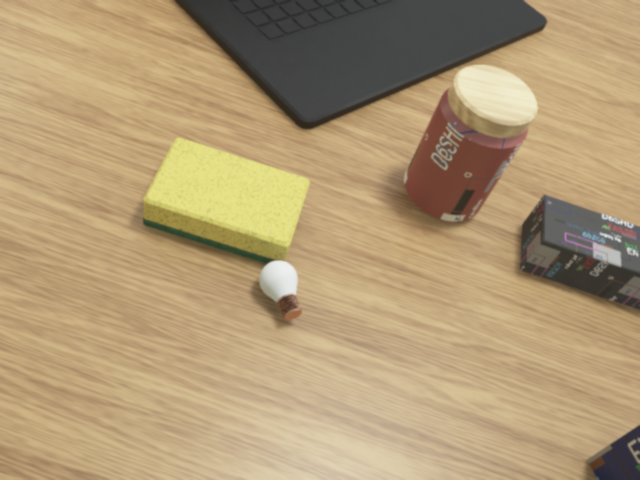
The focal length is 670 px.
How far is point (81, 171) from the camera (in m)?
0.455
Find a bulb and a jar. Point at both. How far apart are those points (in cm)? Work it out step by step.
Bulb: at (281, 287), depth ≈ 41.1 cm
Jar: at (469, 142), depth ≈ 43.8 cm
Difference across the image ≈ 15.2 cm
Depth difference = 43.8 - 41.1 = 2.7 cm
Straight-line distance = sqrt(difference across the image^2 + depth difference^2) = sqrt(15.2^2 + 2.7^2) = 15.4 cm
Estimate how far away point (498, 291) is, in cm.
47.3
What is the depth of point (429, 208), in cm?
49.2
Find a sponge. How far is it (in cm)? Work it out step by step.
Position in the image: (225, 202)
Edge pixels: (154, 179), (295, 224)
Size in pixels = sqrt((295 - 154)^2 + (224 - 179)^2) = 148 px
Actual size ≈ 9.4 cm
Distance = focal length * actual size / size in pixels = 670 * 9.4 / 148 = 42.6 cm
